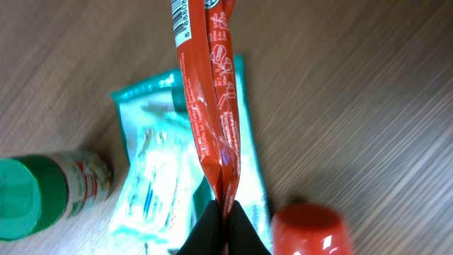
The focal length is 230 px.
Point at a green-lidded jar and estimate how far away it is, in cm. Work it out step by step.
Location: (54, 183)
Endpoints: (51, 154), (57, 221)
Span in pixels = sqrt((57 - 51)**2 + (221 - 154)**2) = 67 px
True span ~ 5.7 cm
Distance from the camera = focal length * true span / span in pixels = 230 * 5.7 / 67 = 19.6 cm
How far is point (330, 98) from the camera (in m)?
0.210
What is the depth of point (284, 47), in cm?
21.8
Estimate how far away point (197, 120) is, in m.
0.086
